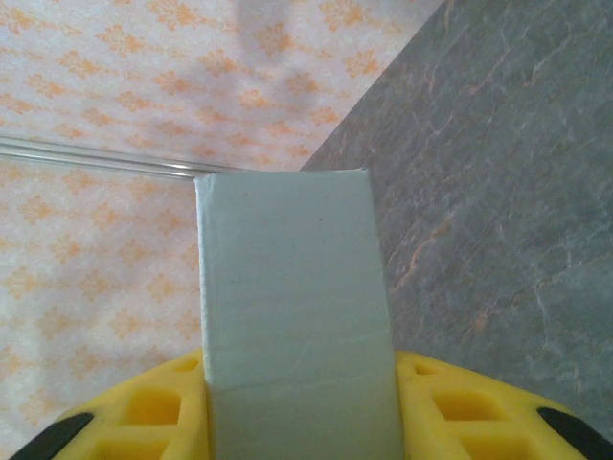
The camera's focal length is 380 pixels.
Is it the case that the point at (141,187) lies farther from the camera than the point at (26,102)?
Yes

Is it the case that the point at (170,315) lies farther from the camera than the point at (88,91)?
Yes

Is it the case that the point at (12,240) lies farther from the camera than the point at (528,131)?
Yes

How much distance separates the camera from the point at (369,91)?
~56.5 cm

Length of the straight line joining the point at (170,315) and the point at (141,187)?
~28.2 cm

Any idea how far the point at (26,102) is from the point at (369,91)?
~55.7 cm

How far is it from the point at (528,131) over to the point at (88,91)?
~60.9 cm

